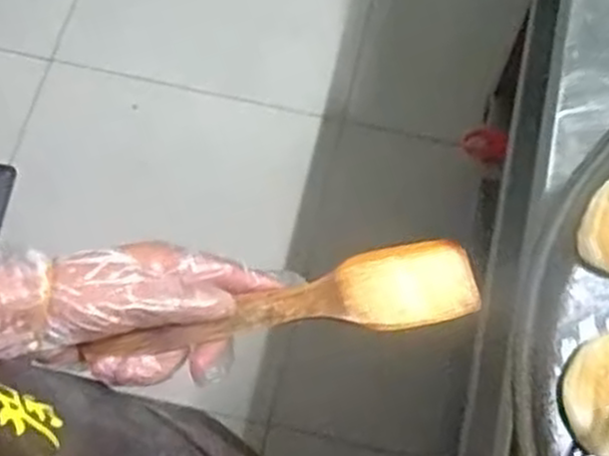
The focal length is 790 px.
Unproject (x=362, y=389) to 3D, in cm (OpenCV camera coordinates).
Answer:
(9.7, 27.3, 132.9)

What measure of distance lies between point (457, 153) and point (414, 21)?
0.334 metres

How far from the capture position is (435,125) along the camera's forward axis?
1.445 metres

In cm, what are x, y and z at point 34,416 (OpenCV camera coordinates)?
(-11.3, 7.9, 33.6)

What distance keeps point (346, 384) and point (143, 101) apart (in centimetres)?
67.9

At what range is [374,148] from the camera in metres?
1.473

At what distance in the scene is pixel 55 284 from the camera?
0.417 meters

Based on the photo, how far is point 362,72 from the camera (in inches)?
62.18

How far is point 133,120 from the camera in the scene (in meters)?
1.554

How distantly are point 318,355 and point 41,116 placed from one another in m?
0.712

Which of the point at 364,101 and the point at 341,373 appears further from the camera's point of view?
the point at 364,101

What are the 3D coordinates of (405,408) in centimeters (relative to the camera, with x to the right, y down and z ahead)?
(16.6, 29.9, 130.1)

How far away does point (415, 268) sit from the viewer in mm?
497

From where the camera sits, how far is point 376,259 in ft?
1.635

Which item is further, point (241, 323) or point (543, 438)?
point (543, 438)

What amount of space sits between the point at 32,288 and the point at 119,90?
120.6 centimetres

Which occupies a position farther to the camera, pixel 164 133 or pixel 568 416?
pixel 164 133

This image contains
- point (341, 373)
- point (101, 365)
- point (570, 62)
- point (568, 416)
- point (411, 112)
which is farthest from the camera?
point (411, 112)

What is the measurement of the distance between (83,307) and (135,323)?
1.12 inches

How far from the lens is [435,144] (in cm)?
142.6

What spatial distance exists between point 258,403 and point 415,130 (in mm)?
568

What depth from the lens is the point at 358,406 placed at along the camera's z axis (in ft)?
4.347

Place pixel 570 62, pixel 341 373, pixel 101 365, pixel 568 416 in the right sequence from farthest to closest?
pixel 341 373 → pixel 570 62 → pixel 568 416 → pixel 101 365
